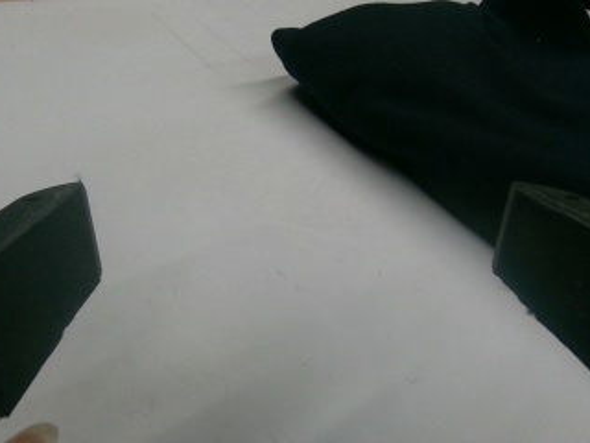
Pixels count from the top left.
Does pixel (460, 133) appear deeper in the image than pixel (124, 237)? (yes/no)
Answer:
yes
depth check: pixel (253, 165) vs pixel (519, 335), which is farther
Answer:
pixel (253, 165)
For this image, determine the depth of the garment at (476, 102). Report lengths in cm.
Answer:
22.8 cm
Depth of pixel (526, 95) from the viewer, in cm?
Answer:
25.2 cm
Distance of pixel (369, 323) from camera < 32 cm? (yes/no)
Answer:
yes
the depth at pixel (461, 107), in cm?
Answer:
22.5 cm
